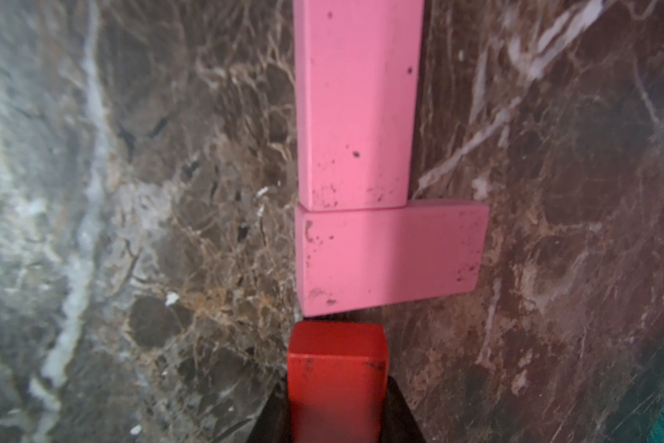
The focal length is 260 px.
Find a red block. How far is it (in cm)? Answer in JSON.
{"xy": [339, 355], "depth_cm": 7.5}
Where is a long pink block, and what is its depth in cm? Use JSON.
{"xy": [372, 258], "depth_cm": 7.7}
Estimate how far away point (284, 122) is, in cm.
7.4
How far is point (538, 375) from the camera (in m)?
0.145
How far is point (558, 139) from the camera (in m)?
0.103
